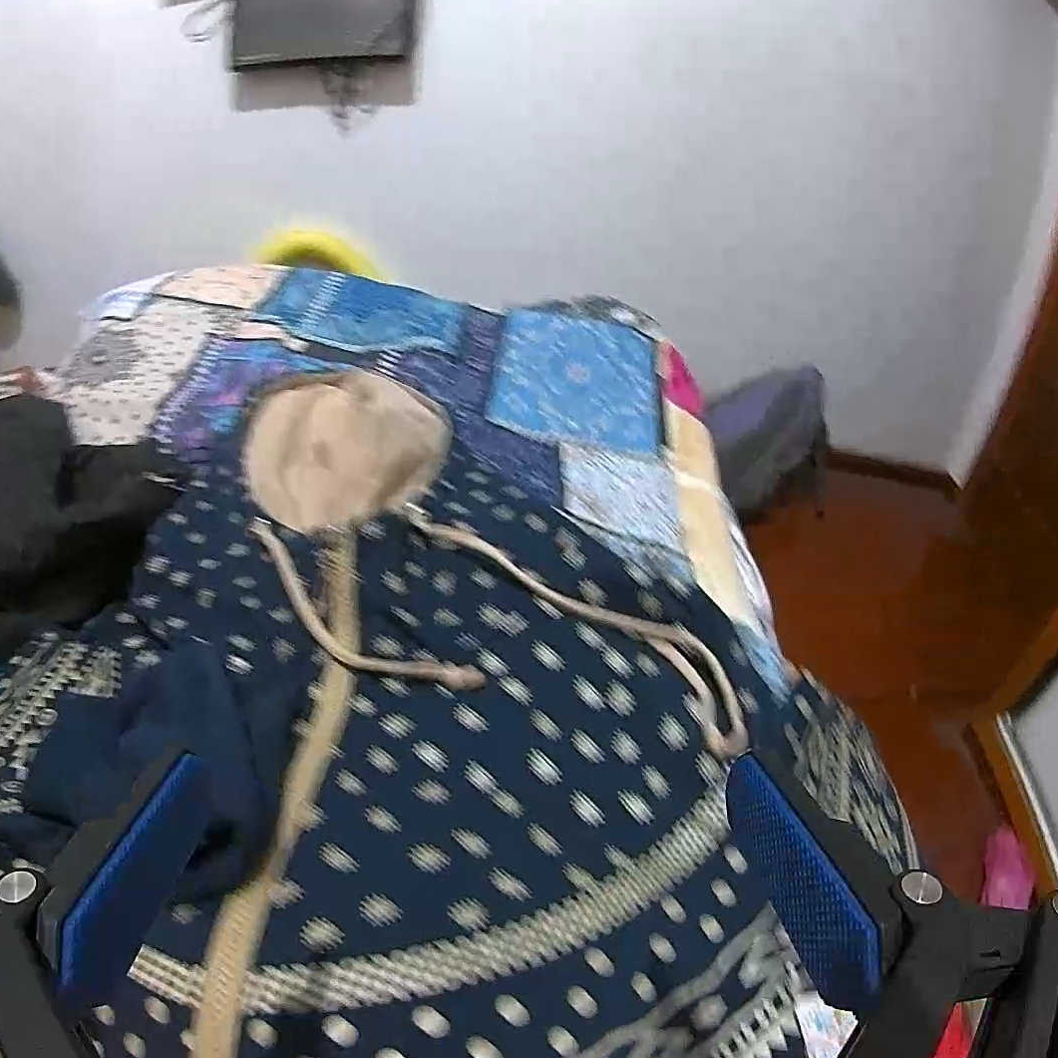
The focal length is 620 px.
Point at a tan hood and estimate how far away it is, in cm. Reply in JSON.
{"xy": [341, 452], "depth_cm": 35.0}
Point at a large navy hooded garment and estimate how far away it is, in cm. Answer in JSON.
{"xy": [540, 752], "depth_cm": 25.7}
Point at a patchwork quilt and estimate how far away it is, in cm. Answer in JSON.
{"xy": [570, 373], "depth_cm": 66.6}
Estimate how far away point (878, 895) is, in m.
0.061
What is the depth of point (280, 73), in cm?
95.3
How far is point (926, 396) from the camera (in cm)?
146.9
